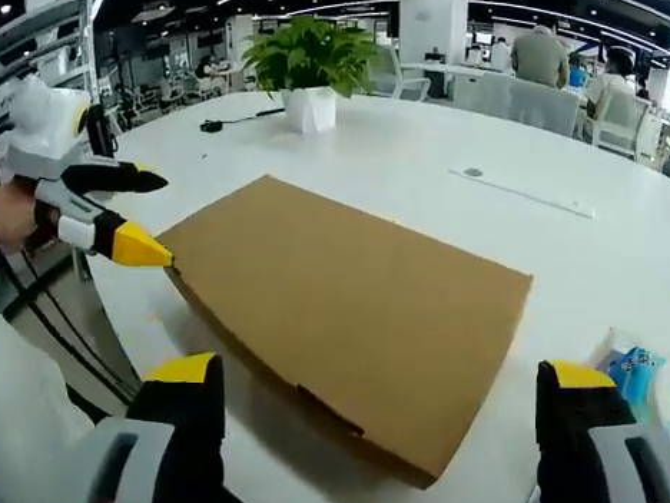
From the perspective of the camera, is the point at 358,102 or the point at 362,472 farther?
the point at 358,102

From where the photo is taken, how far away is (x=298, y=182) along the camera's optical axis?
0.531m

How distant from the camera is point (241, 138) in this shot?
0.796 meters

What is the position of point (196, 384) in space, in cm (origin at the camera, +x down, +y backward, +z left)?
(4.3, -8.4, 4.5)

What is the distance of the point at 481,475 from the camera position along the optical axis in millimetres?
154

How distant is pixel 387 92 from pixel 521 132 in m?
1.985

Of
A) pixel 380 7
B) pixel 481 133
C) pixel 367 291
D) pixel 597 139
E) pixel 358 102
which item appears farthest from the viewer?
pixel 380 7

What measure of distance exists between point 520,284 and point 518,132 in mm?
827

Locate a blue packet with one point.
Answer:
[669, 430]

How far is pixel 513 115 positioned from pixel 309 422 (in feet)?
4.319

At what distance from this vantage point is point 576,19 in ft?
10.141

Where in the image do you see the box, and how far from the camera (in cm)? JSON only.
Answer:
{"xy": [347, 308], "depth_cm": 18.0}

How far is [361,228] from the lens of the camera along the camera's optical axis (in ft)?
0.786

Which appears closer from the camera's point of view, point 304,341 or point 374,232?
point 304,341

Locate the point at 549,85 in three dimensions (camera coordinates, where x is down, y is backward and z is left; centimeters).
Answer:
(-134.1, -172.2, -172.0)

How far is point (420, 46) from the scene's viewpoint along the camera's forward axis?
13.752 feet

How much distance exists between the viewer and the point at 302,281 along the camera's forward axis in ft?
0.660

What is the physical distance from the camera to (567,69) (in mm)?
1628

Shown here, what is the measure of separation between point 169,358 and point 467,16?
6667mm
